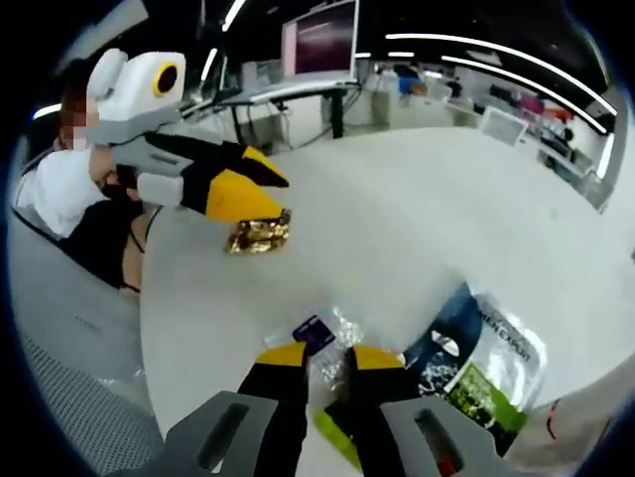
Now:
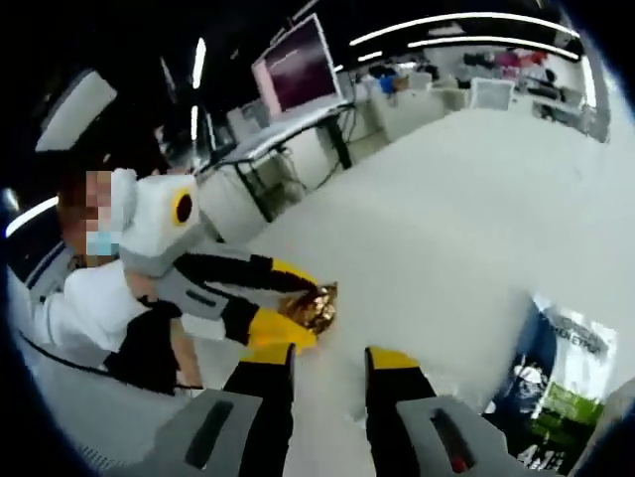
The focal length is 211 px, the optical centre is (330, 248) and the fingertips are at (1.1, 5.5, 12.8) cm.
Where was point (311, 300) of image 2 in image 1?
[267, 223]
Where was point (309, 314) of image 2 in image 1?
[264, 232]
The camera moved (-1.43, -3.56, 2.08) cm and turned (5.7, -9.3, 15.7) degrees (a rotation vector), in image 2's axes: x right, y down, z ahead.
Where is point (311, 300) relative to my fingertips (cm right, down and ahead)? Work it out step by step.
In image 1: (267, 223)
Lens distortion: small
Corrected for the turn = (267, 223) rotated by (-5.7, 9.3, -15.7) degrees = (301, 257)
Parallax in y = 257 - 300 = -43 px
Pixels from centre = 257 - 248 = 9 px
Depth = (focal length * move down - pixels from centre * move ahead) / parallax = (211 * (-3.56) - 9 * 2.08) / (-43) = (-751.16 - 18.72) / (-43) = -769.88 / (-43) = 17.9 cm
Right of the camera = (x - centre x) * depth / focal length = (311 - 330) * 17.9 / 211 = -1.6 cm
Down from the camera = (y - centre y) * depth / focal length = (300 - 248) * 17.9 / 211 = 4.4 cm
Offset = (right, down, depth) - fingertips = (-1.6, 4.4, 17.9) - (1.1, 5.5, 12.8) = (-2.7, -1.1, 5.1) cm
Would the fingertips close on that exact spot? no
